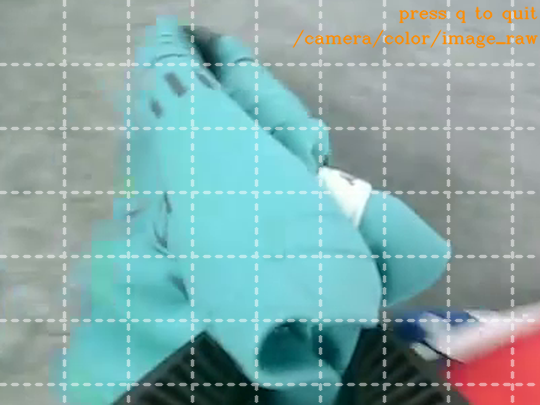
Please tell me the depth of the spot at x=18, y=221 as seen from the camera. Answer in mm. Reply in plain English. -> The image puts the spot at x=18, y=221 at a depth of 276 mm.
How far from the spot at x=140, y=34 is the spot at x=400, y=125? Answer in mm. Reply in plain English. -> distance from the spot at x=400, y=125 to the spot at x=140, y=34 is roughly 140 mm
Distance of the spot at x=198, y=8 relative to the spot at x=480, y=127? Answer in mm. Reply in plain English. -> Measured point to point, the spot at x=480, y=127 and the spot at x=198, y=8 are 163 mm apart.
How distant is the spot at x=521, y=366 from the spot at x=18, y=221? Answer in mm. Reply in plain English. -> The straight-line distance between the spot at x=18, y=221 and the spot at x=521, y=366 is 215 mm.
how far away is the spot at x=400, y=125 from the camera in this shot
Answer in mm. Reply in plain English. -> Relative to the camera, the spot at x=400, y=125 sits at a depth of 320 mm.
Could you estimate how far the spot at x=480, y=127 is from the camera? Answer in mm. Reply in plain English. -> Looking through the camera, the spot at x=480, y=127 is about 327 mm away.
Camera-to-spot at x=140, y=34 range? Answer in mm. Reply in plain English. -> The spot at x=140, y=34 lies at roughly 315 mm from the camera.
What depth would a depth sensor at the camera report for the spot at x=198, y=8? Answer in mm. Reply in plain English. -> Relative to the camera, the spot at x=198, y=8 sits at a depth of 325 mm.
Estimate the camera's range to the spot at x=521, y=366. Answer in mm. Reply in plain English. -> From where the picture was taken, the spot at x=521, y=366 is about 210 mm away.
